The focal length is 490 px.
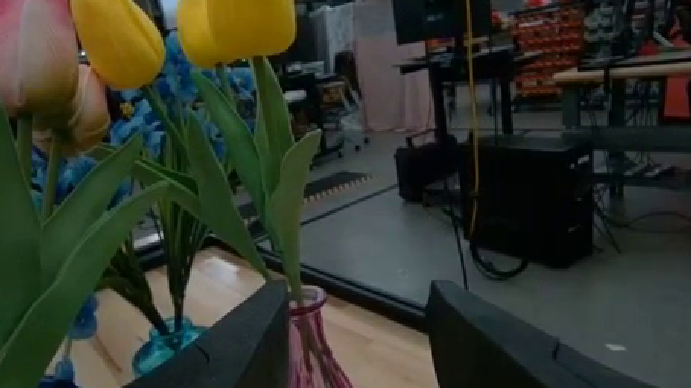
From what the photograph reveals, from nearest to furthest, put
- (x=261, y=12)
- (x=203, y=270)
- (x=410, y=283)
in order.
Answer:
(x=261, y=12)
(x=203, y=270)
(x=410, y=283)

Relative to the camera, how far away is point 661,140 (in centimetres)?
241.5

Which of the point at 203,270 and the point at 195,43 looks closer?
the point at 195,43

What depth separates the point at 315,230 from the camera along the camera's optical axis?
3145 millimetres

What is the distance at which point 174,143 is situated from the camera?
252mm

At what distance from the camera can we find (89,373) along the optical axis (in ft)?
1.609

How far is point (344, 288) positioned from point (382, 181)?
3384 millimetres

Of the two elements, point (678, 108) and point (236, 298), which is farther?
point (678, 108)

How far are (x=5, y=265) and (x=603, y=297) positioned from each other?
2158 mm

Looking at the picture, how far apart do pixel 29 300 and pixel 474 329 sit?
0.489 ft

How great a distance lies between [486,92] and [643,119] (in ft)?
2.768

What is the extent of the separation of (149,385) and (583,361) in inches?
2.33

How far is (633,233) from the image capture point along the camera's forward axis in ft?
8.128

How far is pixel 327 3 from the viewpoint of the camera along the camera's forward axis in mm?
5400

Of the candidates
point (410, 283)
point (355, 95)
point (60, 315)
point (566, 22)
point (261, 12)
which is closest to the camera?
point (60, 315)

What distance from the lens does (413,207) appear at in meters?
3.299

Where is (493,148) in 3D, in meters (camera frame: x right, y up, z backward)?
(0.685, 0.210, -2.355)

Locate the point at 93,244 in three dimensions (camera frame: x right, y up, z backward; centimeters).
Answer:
(-8.8, -1.8, -16.8)

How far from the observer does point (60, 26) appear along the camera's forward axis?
6.79 inches

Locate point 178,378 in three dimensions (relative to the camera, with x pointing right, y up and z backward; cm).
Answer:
(-2.1, -2.3, -6.1)

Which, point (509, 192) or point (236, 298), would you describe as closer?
point (236, 298)

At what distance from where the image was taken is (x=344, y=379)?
300 mm

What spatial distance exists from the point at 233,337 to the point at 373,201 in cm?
345.3
